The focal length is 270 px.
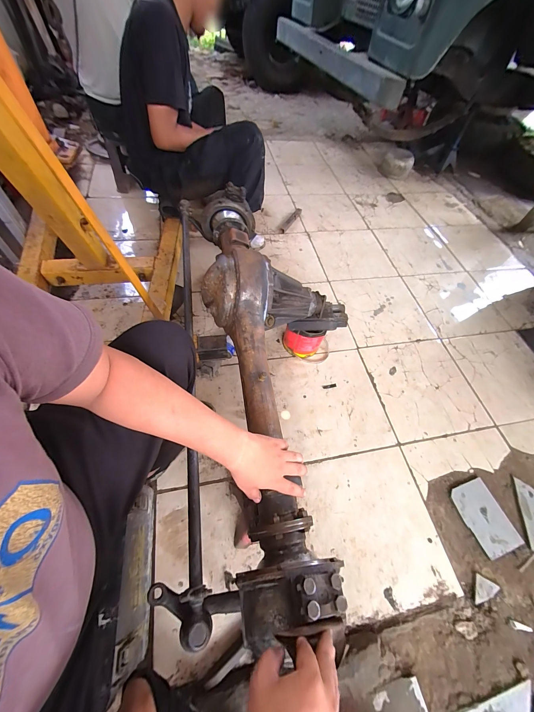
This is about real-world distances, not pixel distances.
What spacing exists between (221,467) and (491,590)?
783 millimetres

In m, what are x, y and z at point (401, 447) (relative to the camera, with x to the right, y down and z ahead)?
(0.452, 0.307, 0.897)

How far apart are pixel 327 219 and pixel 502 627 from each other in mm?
1672

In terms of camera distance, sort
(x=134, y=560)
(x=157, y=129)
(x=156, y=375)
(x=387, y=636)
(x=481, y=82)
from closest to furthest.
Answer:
1. (x=156, y=375)
2. (x=134, y=560)
3. (x=387, y=636)
4. (x=157, y=129)
5. (x=481, y=82)

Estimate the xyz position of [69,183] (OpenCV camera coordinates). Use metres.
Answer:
(-0.374, -0.327, 0.503)

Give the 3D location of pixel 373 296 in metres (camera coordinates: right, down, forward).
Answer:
(0.492, -0.276, 1.230)

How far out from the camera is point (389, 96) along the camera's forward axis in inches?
42.50

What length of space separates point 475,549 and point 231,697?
708 mm

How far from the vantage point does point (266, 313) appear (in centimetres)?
74.3

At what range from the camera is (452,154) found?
1.62m

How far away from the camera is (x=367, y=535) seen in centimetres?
76.1

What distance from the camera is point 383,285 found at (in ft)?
4.16

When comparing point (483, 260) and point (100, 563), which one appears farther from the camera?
point (483, 260)

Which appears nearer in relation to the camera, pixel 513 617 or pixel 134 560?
pixel 134 560

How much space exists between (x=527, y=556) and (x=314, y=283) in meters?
1.17

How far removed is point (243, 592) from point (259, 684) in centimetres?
13.8

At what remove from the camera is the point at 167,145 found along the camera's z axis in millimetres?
954

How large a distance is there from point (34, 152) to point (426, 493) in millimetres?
1322

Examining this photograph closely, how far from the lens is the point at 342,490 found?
2.703 ft

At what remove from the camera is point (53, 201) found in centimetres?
66.9

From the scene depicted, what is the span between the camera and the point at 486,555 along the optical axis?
74.3 cm

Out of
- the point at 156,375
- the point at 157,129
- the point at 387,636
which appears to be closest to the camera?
the point at 156,375

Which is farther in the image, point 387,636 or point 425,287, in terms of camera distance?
point 425,287
